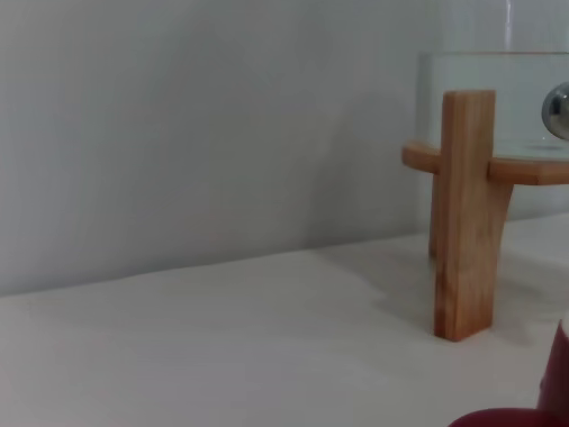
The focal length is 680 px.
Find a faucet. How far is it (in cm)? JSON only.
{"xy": [558, 112], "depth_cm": 37.1}
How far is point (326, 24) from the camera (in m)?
0.545
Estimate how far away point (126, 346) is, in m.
0.377
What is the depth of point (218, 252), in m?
0.541
